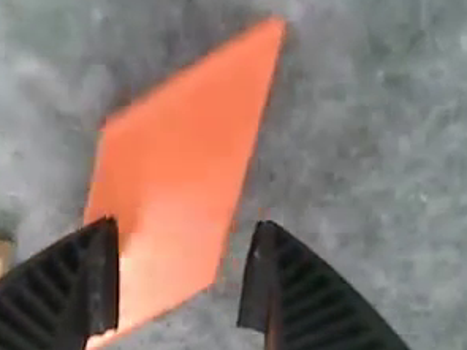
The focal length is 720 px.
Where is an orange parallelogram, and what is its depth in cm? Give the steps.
Pixel: (176, 151)
Edges: (95, 161), (239, 199)
Span in the image = sqrt((239 - 95)^2 + (199 - 161)^2) = 149 px
Physical span ≈ 2.6 cm
Distance from the camera = focal length * physical span / span in the image = 720 * 2.6 / 149 = 12.6 cm
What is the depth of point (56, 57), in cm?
13.0
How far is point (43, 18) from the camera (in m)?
0.129
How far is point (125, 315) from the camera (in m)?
0.133
